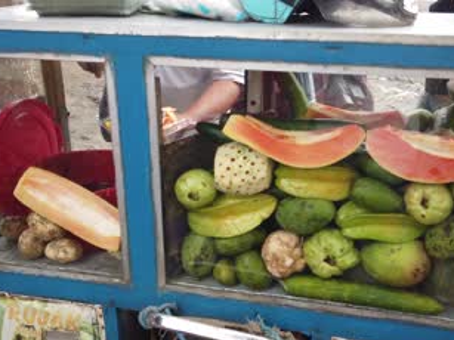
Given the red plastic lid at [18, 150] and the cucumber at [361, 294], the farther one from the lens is the red plastic lid.
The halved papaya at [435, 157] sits 4.7 feet from the camera.
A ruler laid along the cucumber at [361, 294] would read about 1.0 feet.
